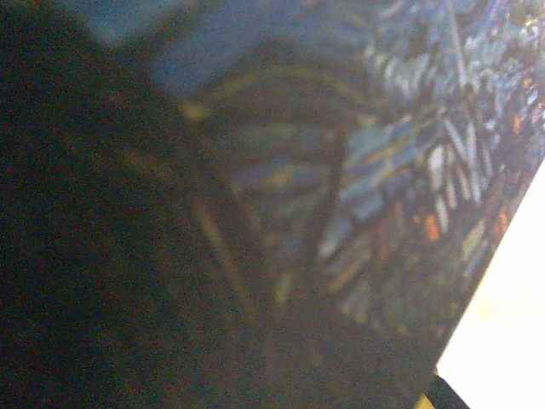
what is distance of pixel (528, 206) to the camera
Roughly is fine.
47 centimetres
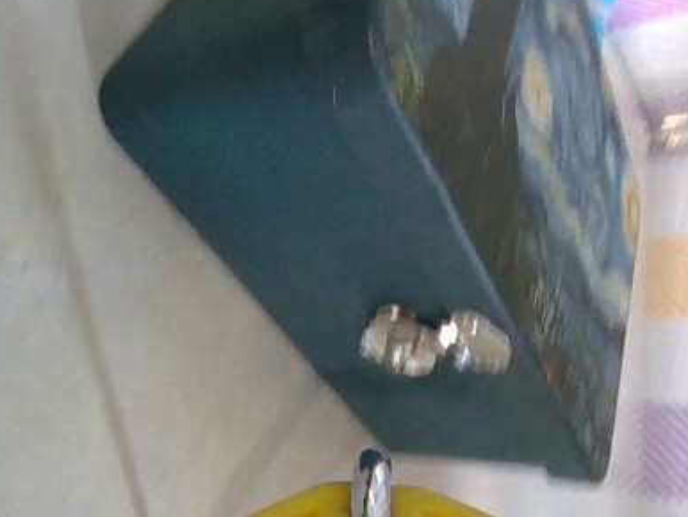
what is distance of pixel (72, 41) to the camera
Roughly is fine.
15 centimetres
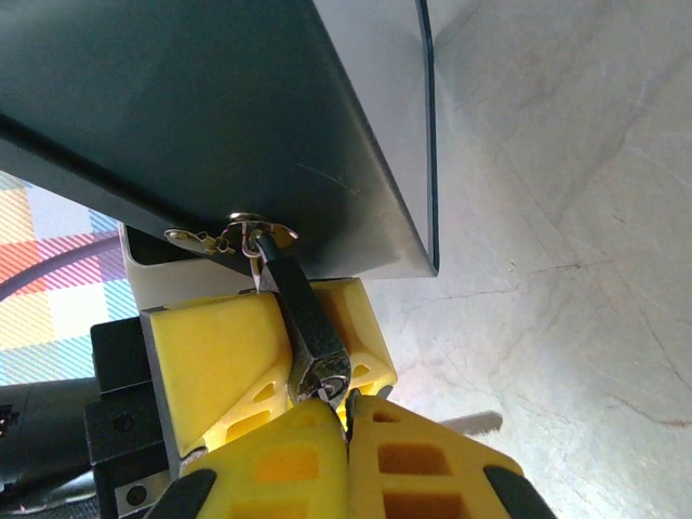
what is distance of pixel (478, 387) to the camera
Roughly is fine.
22 centimetres
